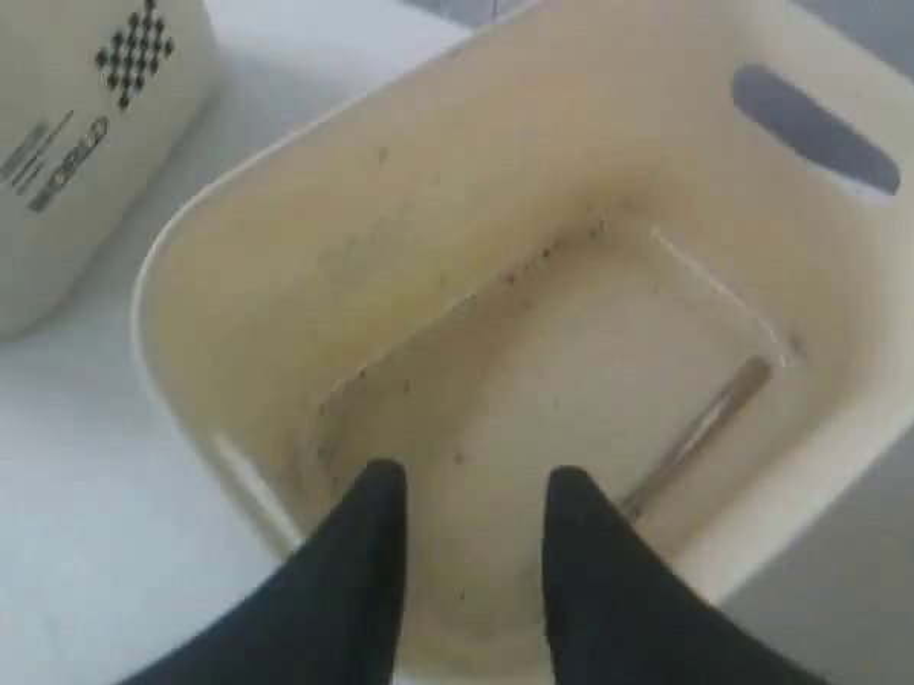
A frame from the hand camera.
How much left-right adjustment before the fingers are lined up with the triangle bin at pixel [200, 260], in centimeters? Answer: Left 8.8 centimeters.
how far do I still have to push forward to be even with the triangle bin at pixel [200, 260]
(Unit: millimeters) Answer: 131 millimeters.
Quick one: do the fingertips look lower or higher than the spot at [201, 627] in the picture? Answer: Higher.
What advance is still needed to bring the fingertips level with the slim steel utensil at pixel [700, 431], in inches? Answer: 8.0 inches.
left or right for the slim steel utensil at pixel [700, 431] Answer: Right.
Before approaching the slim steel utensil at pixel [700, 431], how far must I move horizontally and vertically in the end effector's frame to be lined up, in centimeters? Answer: Right 10.0 centimeters, down 8.8 centimeters.
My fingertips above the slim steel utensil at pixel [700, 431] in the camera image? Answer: No.
